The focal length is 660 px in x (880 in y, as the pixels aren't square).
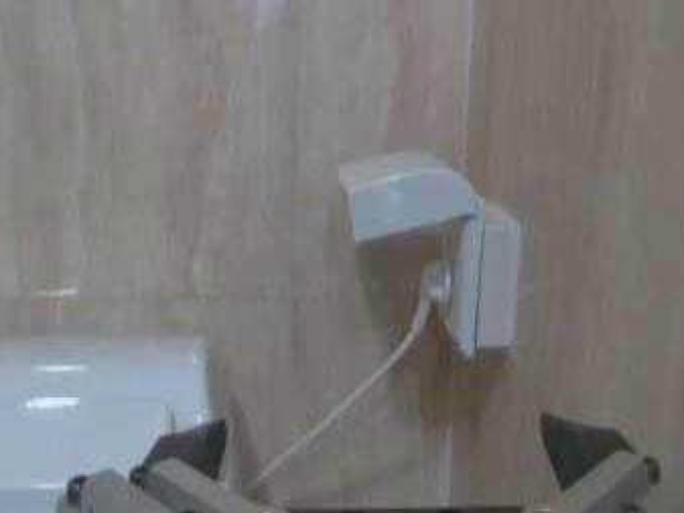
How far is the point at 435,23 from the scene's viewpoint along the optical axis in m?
0.654

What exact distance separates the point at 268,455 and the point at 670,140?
19.48 inches

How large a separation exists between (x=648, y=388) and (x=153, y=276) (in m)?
0.475

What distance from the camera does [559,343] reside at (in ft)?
1.675

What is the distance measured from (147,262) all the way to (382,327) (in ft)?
0.835

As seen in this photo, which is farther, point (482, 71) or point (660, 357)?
point (482, 71)

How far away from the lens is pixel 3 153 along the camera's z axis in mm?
635

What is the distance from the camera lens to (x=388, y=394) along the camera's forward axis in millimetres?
731

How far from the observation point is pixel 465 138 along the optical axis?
697 mm

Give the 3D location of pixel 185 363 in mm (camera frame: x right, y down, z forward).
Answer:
(-124, 64, 530)

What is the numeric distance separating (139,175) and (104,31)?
4.24 inches

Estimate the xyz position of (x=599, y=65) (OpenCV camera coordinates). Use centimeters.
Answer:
(17.8, -9.9, 44.6)

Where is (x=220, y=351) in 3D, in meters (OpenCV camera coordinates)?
(-0.128, 0.075, 0.701)

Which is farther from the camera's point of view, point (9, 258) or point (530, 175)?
point (9, 258)

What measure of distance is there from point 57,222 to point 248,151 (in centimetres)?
19.4

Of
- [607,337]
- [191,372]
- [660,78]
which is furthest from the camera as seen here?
[191,372]

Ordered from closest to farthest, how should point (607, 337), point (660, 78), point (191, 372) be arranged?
point (660, 78), point (607, 337), point (191, 372)

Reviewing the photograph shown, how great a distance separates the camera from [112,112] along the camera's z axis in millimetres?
644

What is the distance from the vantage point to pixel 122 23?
63.1cm

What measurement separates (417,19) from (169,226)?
29.4cm

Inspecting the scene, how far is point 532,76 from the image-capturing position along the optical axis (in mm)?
551

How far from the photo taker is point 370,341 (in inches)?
28.65

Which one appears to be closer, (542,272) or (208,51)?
(542,272)
